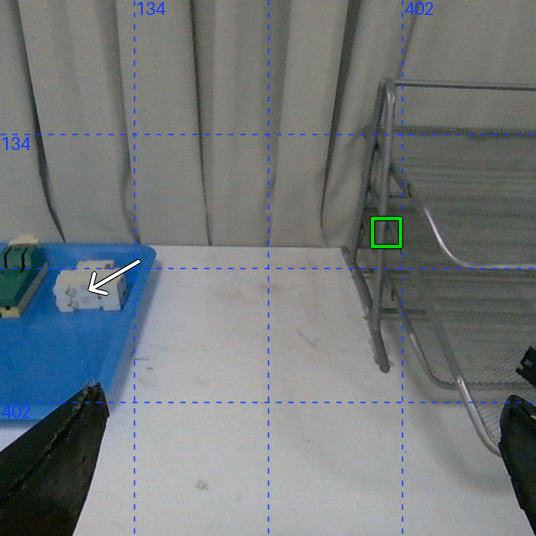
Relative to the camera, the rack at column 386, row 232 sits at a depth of 51 cm.
